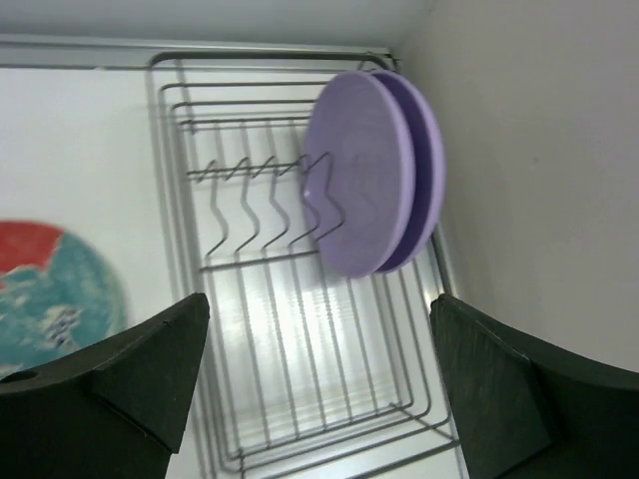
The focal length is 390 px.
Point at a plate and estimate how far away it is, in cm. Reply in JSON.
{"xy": [357, 162], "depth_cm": 39.1}
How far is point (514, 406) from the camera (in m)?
0.085
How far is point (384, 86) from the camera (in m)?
0.334
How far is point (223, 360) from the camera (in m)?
0.411
